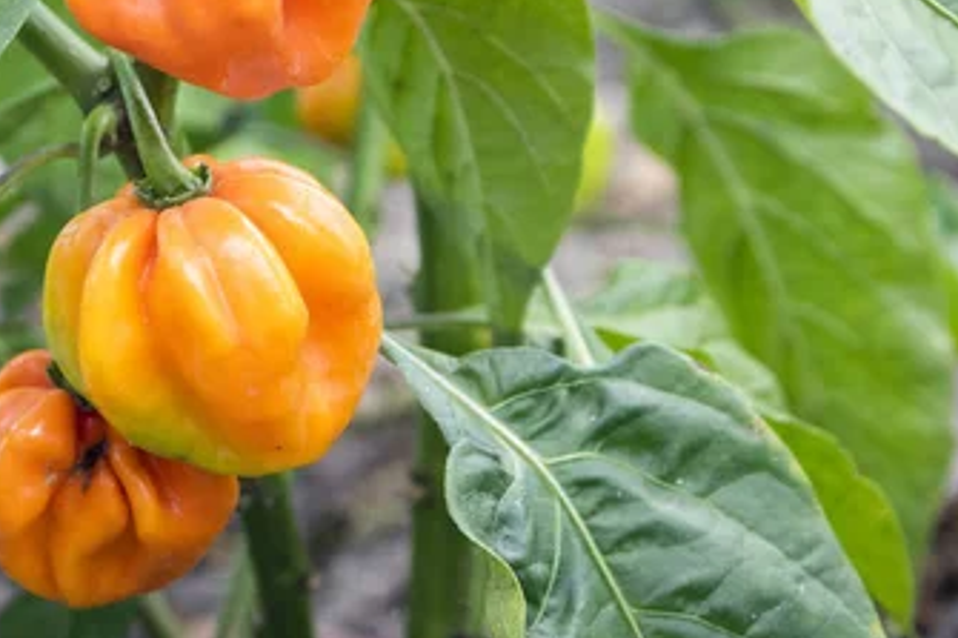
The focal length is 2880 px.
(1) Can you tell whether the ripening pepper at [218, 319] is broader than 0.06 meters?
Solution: No.
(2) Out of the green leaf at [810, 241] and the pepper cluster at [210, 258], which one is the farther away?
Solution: The green leaf.
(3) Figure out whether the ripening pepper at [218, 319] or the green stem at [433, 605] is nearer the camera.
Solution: The ripening pepper.
